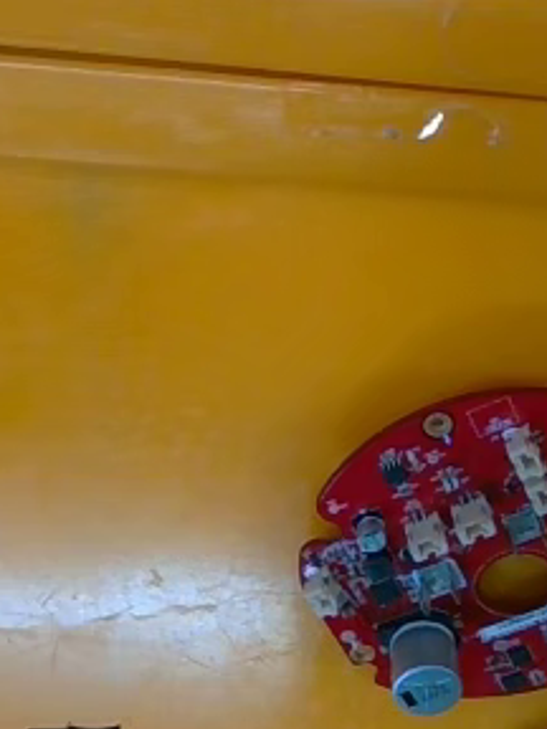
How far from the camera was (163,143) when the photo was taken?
14.4 centimetres

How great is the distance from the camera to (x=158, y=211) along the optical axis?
0.702 ft

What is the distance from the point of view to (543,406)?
0.688ft

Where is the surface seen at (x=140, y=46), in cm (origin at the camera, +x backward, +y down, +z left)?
(-13.8, -4.5, 1.9)

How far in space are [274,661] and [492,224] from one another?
0.409 ft

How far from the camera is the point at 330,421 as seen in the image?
0.752 ft

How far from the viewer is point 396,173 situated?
5.60 inches

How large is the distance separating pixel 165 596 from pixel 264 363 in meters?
0.07

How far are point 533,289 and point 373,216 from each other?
38 mm

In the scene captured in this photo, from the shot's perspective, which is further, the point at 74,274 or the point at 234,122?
the point at 74,274

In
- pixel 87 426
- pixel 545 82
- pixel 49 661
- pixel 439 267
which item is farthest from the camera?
pixel 49 661

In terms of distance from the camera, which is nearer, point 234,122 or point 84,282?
point 234,122

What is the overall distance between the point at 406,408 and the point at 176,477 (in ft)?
0.19

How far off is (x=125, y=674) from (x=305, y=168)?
0.17 metres

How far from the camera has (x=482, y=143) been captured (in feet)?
0.45

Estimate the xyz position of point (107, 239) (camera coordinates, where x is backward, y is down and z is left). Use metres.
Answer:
(-0.218, -0.027, 0.036)

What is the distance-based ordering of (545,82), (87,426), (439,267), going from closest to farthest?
1. (545,82)
2. (439,267)
3. (87,426)

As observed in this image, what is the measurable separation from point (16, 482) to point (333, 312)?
0.09 meters

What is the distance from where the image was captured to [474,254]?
0.21m

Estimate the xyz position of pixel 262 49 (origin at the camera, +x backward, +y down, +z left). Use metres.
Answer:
(-0.137, -0.044, 0.002)

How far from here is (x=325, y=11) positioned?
0.438 feet

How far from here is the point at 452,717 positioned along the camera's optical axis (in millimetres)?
259

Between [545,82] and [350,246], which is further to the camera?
[350,246]
